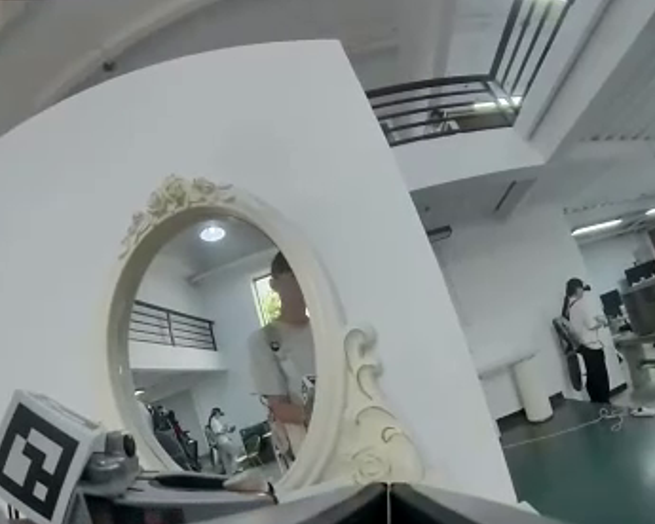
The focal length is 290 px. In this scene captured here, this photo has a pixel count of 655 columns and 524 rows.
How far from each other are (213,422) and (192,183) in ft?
1.545

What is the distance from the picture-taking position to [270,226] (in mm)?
537

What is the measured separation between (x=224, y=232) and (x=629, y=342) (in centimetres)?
392.2

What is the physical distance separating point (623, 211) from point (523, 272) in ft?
8.071

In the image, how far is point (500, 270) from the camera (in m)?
2.956

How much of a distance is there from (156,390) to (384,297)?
50.4 centimetres

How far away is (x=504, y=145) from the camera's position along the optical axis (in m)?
2.164

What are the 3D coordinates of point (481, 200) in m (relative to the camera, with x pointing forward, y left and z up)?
(2.759, -1.557, 0.710)

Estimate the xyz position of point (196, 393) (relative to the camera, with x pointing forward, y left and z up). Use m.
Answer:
(0.526, 0.271, -0.246)

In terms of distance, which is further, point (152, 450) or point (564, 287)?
point (564, 287)

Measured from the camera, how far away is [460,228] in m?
3.212

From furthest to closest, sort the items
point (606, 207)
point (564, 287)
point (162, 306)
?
point (606, 207) → point (564, 287) → point (162, 306)

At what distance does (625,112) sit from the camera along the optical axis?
5.298ft

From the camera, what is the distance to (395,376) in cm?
43.1

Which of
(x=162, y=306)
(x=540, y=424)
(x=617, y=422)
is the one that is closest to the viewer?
(x=162, y=306)

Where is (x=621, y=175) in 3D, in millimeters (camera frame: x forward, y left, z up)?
(2438, -3443, 1330)

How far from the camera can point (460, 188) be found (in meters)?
2.260

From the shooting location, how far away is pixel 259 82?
2.438 ft

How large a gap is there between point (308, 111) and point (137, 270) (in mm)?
511

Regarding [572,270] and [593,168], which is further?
[572,270]

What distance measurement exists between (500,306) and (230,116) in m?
3.128

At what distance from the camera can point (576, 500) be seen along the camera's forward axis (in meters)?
0.782

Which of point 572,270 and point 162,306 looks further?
point 572,270
